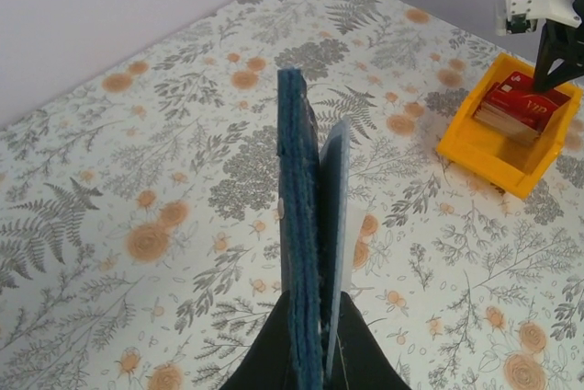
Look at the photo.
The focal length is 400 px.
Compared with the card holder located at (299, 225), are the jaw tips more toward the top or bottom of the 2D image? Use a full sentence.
The jaw tips are nearer the bottom of the 2D image than the card holder located at (299, 225).
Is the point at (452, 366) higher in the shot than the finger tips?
No.
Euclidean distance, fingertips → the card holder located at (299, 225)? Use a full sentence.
The separation between the fingertips and the card holder located at (299, 225) measures 4.3 cm.
